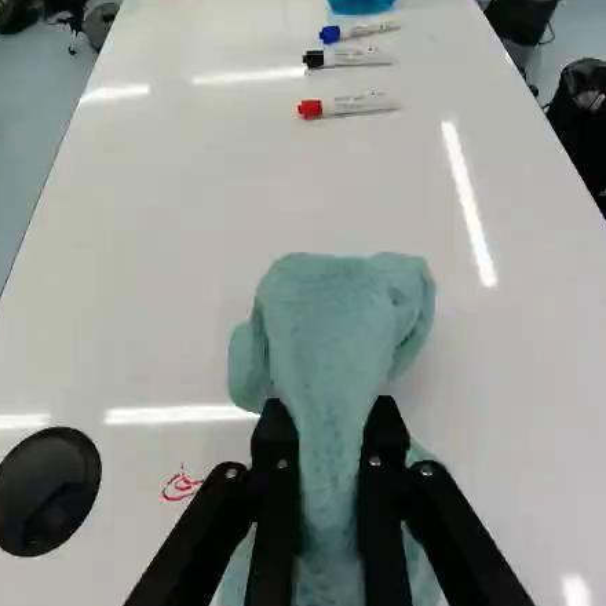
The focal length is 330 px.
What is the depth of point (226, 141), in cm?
39.4
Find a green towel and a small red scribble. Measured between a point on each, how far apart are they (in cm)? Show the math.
Green towel: pixel (335, 320), depth ~ 13.2 cm
Small red scribble: pixel (181, 485), depth ~ 23.8 cm
Difference across the image ~ 15.9 cm
Depth difference = 23.8 - 13.2 = 10.6 cm
Distance = sqrt(difference across the image**2 + depth difference**2) = sqrt(15.9**2 + 10.6**2) = 19.1 cm
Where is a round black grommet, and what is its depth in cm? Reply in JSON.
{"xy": [43, 493], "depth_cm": 24.0}
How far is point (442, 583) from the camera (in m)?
0.107
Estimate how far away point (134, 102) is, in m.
0.439
